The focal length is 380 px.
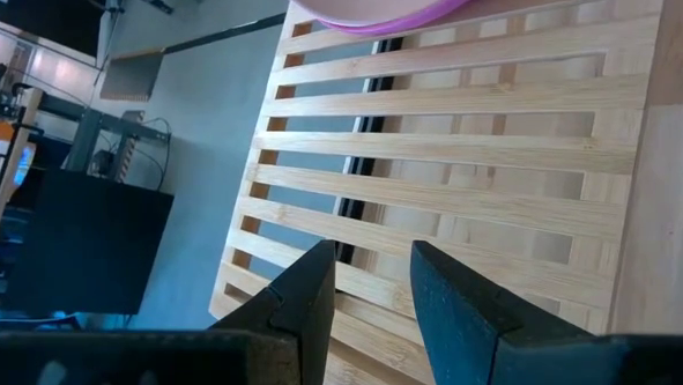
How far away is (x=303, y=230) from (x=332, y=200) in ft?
0.09

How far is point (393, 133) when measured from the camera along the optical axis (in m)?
0.23

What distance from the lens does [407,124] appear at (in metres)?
0.22

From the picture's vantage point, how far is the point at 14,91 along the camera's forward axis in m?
2.24

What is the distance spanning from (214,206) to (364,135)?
6.818ft

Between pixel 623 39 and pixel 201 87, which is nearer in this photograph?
pixel 623 39

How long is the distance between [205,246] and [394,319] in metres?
2.11

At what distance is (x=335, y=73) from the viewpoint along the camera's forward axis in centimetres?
26.3

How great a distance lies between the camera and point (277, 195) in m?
0.28

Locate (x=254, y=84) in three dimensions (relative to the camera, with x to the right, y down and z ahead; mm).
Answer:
(-512, -635, 2210)

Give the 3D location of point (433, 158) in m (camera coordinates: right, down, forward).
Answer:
(0.049, -0.018, 0.198)

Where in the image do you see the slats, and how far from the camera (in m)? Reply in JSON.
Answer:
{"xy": [467, 150], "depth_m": 0.187}

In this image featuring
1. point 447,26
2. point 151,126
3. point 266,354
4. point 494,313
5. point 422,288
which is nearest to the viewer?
point 266,354

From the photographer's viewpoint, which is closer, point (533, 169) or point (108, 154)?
point (533, 169)

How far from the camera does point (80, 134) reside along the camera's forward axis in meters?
2.35

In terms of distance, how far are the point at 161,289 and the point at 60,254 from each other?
57.1cm

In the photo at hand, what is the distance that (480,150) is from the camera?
0.600ft

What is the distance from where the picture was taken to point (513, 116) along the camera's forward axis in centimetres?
17.7
